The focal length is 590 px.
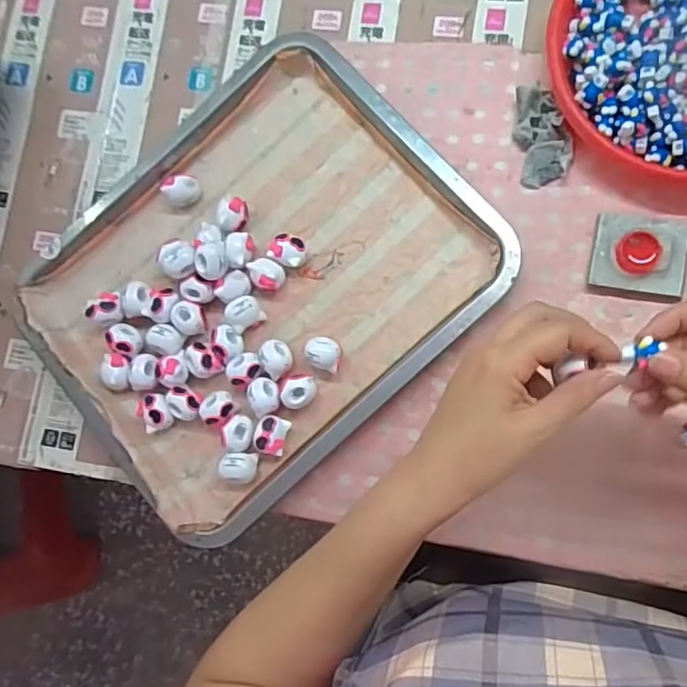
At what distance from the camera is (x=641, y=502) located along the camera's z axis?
0.361 m

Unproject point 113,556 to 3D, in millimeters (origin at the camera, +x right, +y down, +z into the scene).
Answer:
(-449, 425, 1215)

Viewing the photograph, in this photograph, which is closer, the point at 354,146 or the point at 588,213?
the point at 588,213

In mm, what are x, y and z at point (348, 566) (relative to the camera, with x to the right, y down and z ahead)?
(4, 118, 307)

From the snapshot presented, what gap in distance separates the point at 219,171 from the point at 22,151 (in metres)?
0.162

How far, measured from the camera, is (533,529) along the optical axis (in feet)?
1.221

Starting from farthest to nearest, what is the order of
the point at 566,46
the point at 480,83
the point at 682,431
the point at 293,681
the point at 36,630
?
the point at 36,630 → the point at 480,83 → the point at 566,46 → the point at 682,431 → the point at 293,681

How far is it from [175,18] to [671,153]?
1.266 ft

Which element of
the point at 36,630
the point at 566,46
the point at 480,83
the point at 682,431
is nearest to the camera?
the point at 682,431

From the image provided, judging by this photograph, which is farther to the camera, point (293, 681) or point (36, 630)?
point (36, 630)

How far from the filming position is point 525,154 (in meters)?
0.413

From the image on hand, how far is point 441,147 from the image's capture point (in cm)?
42.8

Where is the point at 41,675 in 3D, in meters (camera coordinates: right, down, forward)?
(-0.591, 0.663, 1.220)

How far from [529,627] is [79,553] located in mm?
1101

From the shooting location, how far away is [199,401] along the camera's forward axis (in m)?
0.434

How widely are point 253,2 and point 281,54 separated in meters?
0.065

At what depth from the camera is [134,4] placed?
498 mm

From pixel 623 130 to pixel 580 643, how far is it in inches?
12.38

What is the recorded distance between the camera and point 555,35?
15.53 inches

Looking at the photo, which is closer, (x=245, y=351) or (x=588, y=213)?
(x=588, y=213)

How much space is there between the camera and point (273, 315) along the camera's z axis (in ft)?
1.449

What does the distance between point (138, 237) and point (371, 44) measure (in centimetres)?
22.8

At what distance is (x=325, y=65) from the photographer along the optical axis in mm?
440
